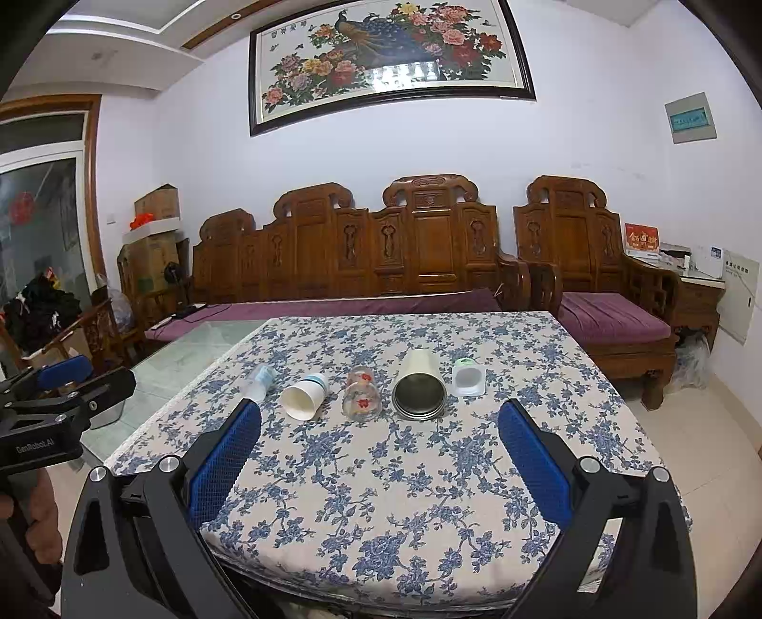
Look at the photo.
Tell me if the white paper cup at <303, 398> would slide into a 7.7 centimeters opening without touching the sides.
Yep

